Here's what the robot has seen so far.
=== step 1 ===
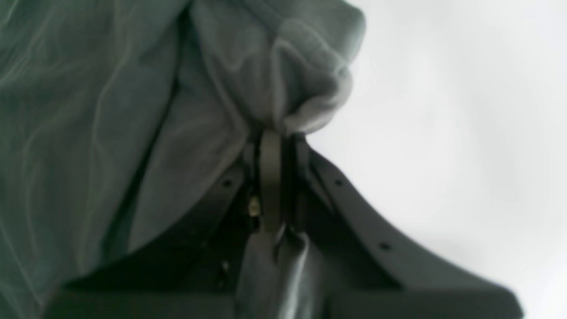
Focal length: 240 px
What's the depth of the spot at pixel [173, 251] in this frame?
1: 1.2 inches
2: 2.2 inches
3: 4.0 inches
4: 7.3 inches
2: 2.2 inches
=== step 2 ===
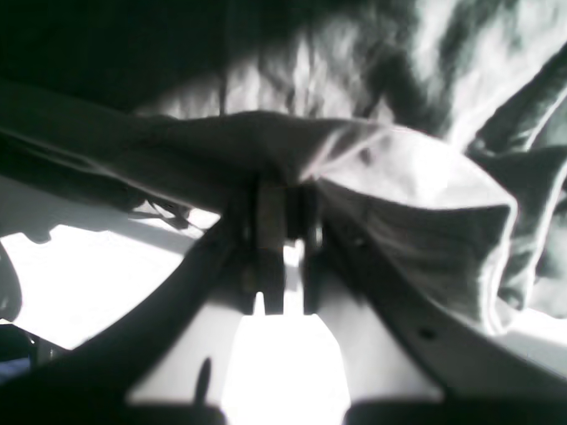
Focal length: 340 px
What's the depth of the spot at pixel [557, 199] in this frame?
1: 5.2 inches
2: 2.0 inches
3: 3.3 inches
1: 5.2 inches
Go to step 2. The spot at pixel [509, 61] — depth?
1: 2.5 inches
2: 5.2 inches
2: 5.2 inches
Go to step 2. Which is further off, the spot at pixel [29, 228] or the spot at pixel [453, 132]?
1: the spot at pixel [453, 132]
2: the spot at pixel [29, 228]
2: the spot at pixel [29, 228]
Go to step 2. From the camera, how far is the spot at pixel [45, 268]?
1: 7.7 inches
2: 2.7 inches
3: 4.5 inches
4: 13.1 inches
4: 13.1 inches
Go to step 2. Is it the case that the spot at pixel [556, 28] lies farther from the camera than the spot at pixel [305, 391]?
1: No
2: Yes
1: No
